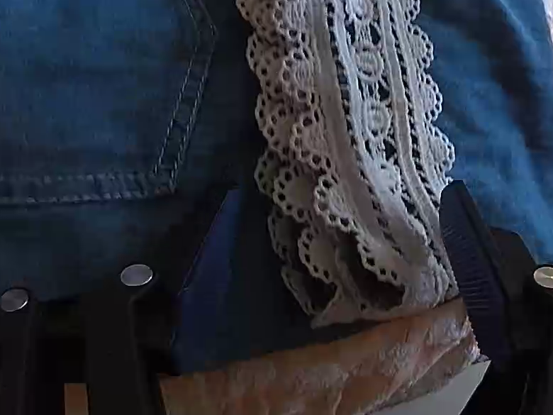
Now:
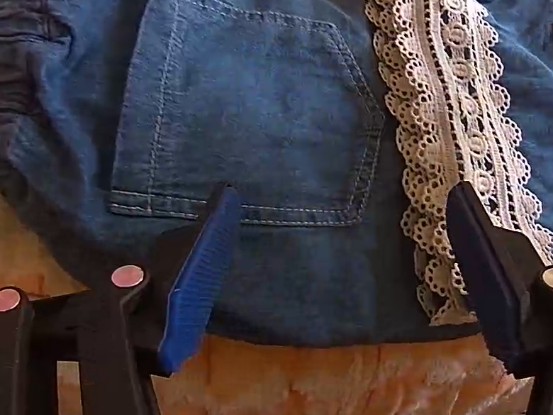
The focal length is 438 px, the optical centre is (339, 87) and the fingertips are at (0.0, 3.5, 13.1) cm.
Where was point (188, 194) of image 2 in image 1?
out of view
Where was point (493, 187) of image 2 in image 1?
[390, 124]
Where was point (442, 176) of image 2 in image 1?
[317, 109]
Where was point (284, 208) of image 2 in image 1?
[52, 177]
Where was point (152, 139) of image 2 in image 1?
out of view
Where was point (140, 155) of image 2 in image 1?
out of view
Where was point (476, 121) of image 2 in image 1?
[368, 29]
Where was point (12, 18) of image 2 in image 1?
out of view
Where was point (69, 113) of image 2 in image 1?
out of view
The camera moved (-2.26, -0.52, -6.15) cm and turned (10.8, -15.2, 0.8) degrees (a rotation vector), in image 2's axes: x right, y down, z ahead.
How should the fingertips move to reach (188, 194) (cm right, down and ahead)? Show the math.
Match in image 1: out of view, so can't triangulate
Depth ≈ 13.7 cm
Right of the camera ≈ -5.0 cm
Down from the camera ≈ 3.6 cm
Offset = (right, down, depth) - fingertips = (-5.0, 3.6, 13.7) - (0.0, 3.5, 13.1) = (-5.0, 0.1, 0.6) cm
Between the fingers? maybe
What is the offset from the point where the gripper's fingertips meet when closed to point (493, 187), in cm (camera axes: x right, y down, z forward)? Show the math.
Match in image 1: (390, 124)
Lens distortion: too large to triangulate
Depth ≈ 18.9 cm
Right of the camera ≈ 7.1 cm
Down from the camera ≈ 4.6 cm
Offset = (right, down, depth) - fingertips = (7.1, 4.6, 18.9) - (0.0, 3.5, 13.1) = (7.1, 1.1, 5.8) cm
Between the fingers? no
